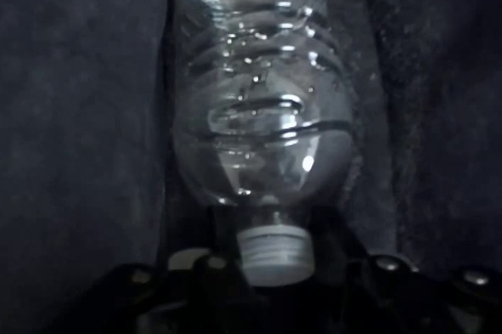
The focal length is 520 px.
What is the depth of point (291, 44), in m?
0.164
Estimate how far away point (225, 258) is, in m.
0.127
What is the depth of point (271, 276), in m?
0.152
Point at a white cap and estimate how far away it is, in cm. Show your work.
Location: (275, 255)
Edges: (272, 224), (280, 285)
Apparent size = sqrt((280 - 272)^2 + (285 - 224)^2) = 62 px
Physical size: about 1.8 cm
Depth = focal length * physical size / apparent size = 520 * 1.8 / 62 = 15.1 cm
